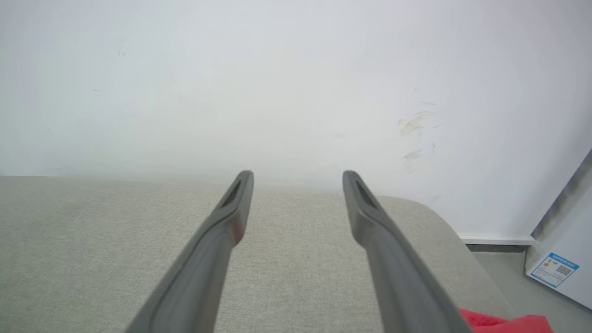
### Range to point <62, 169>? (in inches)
Around 27.9 inches

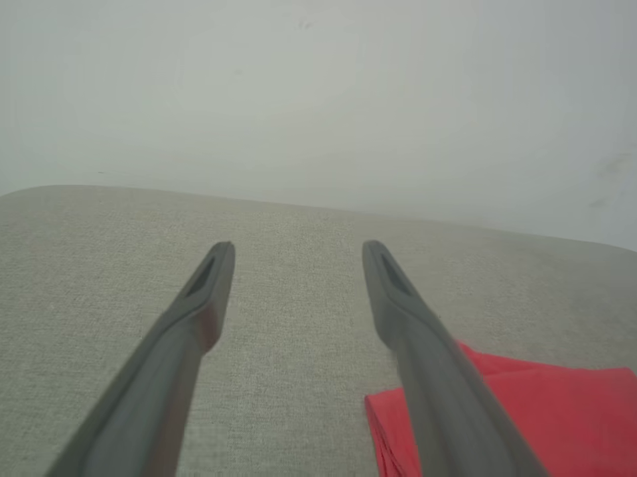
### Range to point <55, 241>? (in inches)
Around 12.6 inches

